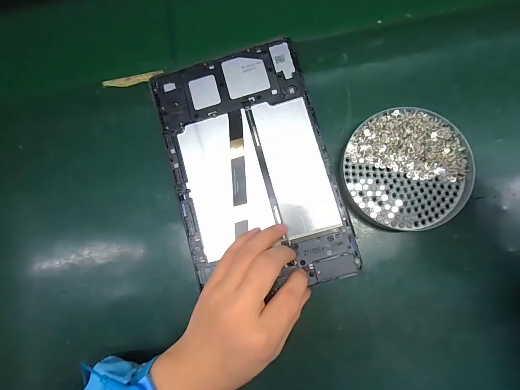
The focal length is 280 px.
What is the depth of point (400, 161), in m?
0.253
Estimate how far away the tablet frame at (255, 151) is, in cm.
26.6
